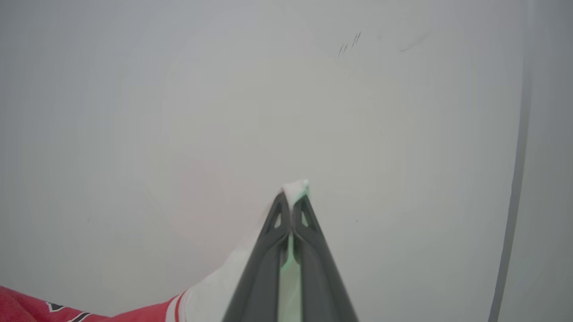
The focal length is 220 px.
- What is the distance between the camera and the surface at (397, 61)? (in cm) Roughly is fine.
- It's roughly 35cm from the lens.
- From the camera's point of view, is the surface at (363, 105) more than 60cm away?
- no
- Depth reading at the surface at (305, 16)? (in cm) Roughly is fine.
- Roughly 36cm from the viewpoint.
